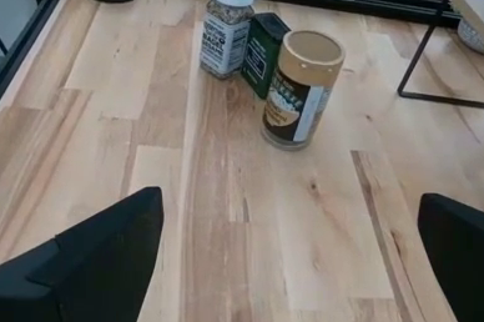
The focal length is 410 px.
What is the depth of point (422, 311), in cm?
32.4
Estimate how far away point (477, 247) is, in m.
0.083
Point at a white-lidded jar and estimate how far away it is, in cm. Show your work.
Position in the image: (230, 10)
Edge pixels: (203, 22), (247, 32)
Apparent span = sqrt((247 - 203)^2 + (32 - 22)^2) = 45 px
Physical span: about 5.1 cm
Distance from the camera = focal length * physical span / apparent span = 410 * 5.1 / 45 = 46.5 cm
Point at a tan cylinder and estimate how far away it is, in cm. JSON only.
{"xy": [312, 53], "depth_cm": 37.0}
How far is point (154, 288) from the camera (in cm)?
29.8
